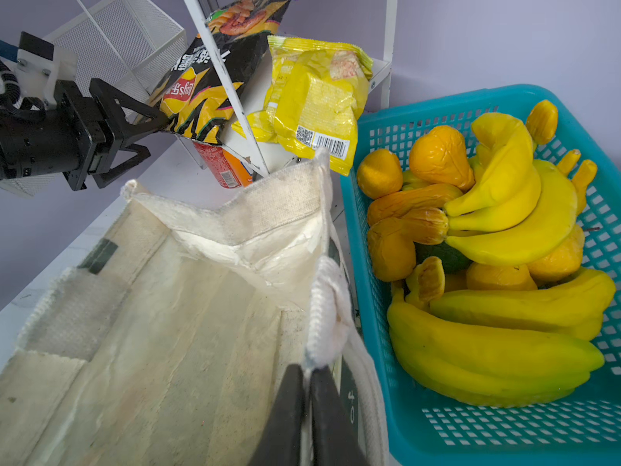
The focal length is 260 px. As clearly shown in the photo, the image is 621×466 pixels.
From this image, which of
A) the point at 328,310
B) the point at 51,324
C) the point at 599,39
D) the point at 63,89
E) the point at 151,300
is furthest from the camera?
the point at 599,39

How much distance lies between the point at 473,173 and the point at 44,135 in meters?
0.465

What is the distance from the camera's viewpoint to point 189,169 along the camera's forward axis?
52.1cm

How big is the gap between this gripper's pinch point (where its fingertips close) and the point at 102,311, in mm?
123

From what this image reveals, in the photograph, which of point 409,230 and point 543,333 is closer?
point 543,333

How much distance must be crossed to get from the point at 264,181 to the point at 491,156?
0.218 metres

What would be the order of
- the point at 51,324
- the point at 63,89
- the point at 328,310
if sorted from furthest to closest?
the point at 63,89 > the point at 51,324 > the point at 328,310

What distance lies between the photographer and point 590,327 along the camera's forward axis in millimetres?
234

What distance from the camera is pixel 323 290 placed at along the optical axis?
0.098m

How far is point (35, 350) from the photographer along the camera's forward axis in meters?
0.119

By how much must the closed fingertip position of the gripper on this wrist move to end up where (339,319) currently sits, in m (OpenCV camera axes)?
(0.014, -0.018, 0.004)

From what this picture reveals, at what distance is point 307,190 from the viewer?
142mm

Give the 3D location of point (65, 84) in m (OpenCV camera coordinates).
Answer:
(-0.242, -0.138, 0.247)

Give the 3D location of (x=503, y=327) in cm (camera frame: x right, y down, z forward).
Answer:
(16.5, 7.5, 23.0)

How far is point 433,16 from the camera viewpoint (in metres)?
0.357

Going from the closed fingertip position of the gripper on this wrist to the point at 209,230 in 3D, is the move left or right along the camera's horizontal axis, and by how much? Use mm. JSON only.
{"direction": "left", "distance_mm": 56}

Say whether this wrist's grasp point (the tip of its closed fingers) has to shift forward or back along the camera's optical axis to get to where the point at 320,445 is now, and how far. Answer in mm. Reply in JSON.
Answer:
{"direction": "back", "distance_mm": 31}

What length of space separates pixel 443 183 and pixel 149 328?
34.1cm

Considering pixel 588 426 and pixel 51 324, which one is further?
pixel 588 426

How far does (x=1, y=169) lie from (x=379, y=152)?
38.2cm

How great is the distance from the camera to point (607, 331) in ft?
0.868

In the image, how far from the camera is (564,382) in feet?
0.700

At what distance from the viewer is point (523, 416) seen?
0.765ft

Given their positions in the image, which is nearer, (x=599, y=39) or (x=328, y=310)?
(x=328, y=310)

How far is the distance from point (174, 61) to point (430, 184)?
1.392 feet

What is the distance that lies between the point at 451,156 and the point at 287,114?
21.5cm

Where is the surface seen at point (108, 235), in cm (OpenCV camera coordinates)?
(-11.5, 0.1, 14.5)
